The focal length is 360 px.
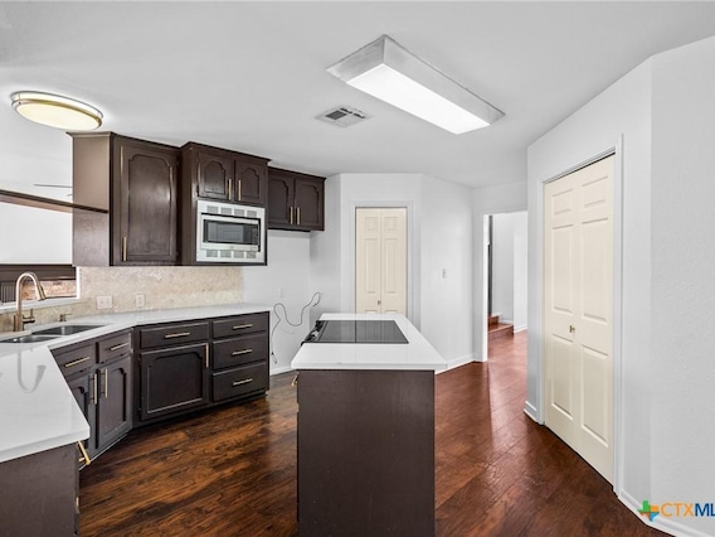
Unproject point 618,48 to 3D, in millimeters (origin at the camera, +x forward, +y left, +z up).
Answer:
(1855, -1287, 1086)

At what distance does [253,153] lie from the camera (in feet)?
11.3

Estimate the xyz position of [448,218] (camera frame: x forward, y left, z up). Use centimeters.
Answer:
(471, -116, 64)

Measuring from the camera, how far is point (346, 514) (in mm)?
1643

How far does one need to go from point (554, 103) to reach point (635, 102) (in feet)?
1.64

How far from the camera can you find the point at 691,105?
186 centimetres

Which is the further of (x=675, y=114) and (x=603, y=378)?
(x=603, y=378)

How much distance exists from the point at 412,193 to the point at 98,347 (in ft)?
11.1

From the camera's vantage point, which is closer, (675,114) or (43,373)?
(43,373)

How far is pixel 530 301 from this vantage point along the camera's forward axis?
3.21 metres

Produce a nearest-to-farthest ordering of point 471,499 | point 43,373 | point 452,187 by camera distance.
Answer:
point 43,373 < point 471,499 < point 452,187

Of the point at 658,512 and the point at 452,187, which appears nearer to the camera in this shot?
the point at 658,512

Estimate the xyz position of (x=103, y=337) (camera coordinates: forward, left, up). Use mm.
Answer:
(2462, 1775, -479)

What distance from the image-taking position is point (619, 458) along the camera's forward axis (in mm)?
2145

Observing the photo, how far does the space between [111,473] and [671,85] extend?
3.88m

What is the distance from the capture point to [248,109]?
2.47 metres

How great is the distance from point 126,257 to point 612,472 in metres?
3.71

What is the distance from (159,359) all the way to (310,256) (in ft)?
7.15

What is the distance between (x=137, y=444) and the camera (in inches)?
104

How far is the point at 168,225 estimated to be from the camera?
10.3 ft

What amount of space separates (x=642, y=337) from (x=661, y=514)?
89 centimetres

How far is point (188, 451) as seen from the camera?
2.54 m

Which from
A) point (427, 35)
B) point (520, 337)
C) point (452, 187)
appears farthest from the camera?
point (520, 337)
